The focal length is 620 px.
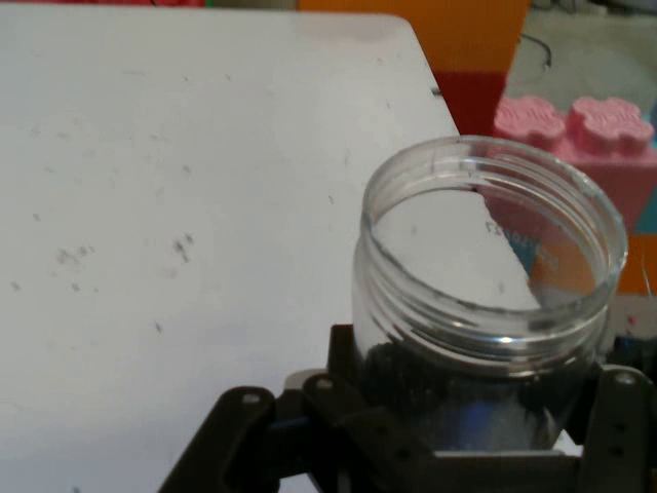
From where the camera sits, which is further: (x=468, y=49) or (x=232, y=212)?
(x=468, y=49)

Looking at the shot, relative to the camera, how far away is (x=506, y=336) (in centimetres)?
13.0

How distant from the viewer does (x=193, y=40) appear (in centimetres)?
67.7

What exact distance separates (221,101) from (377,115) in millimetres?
147

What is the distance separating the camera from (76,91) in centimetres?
58.0

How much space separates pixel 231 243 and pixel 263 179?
3.20 inches

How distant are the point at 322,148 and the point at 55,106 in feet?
0.79

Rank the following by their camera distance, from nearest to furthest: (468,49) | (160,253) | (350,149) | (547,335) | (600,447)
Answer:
(600,447) → (547,335) → (160,253) → (350,149) → (468,49)

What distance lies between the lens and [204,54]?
65.4 cm

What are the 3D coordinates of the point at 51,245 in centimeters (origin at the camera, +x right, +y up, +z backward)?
(-18.7, 0.1, -42.3)

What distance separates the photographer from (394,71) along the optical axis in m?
0.65

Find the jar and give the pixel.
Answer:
(492, 309)

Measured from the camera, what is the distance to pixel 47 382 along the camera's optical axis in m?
0.34

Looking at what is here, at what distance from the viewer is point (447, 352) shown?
0.14m

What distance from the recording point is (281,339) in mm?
375

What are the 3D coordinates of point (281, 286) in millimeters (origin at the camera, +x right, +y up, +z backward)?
(-31, -26, -408)

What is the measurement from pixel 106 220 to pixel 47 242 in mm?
41

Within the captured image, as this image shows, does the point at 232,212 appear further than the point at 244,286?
Yes
